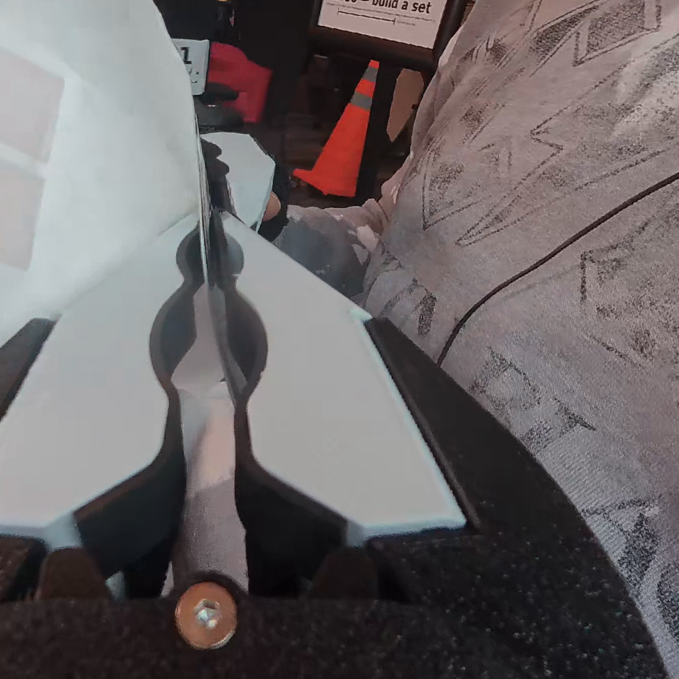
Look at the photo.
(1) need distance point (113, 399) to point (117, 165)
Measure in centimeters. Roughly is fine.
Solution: 6cm.
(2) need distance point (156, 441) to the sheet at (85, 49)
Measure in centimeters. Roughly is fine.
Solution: 8cm.
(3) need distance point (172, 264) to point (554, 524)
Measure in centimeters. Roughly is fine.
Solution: 8cm.
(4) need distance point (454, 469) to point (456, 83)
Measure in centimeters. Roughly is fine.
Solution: 27cm.
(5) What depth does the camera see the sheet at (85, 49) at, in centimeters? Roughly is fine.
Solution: 10cm.
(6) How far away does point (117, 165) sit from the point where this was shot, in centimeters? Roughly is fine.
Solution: 11cm.
